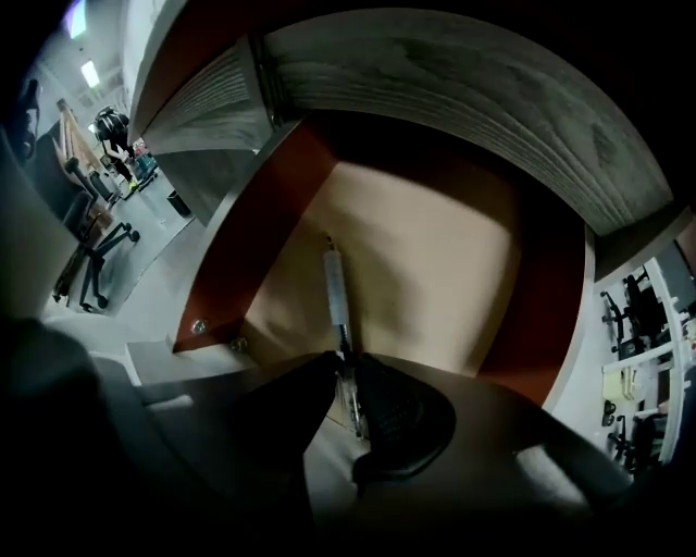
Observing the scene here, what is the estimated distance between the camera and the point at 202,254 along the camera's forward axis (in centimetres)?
7.0

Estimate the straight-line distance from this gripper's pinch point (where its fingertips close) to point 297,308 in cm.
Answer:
4.1

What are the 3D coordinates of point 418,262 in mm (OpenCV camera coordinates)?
(49, -6, 107)

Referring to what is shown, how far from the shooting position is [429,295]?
103mm

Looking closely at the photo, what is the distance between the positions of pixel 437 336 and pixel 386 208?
9.9 centimetres

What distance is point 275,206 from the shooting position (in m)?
0.100

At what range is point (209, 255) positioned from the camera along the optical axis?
0.072 m

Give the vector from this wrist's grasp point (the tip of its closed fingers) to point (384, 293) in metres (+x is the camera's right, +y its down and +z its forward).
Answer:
(0.032, -0.038, 0.003)

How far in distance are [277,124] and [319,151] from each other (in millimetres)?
37

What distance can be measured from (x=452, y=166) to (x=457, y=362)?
0.157 m

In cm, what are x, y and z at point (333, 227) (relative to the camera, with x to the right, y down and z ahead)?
(-1.1, -3.3, 12.3)

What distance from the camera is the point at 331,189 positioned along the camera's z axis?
12.9cm

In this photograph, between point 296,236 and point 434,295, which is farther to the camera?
point 296,236

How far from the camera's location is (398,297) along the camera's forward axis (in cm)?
10.7

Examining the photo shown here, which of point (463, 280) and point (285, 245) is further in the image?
point (285, 245)

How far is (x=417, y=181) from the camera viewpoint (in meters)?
0.118

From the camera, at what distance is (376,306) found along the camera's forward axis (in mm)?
109

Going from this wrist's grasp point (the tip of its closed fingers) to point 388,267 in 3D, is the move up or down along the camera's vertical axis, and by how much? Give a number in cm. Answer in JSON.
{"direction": "up", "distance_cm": 5.6}

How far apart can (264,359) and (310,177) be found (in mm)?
149

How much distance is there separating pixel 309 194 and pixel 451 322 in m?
0.142

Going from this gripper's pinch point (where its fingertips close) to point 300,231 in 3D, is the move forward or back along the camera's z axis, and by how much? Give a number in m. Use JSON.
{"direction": "forward", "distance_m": 0.021}

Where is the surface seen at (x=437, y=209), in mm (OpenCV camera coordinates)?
(69, -47, 112)

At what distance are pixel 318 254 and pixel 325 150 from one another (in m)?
0.082

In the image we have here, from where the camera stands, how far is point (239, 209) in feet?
0.254

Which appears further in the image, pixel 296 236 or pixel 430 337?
pixel 296 236
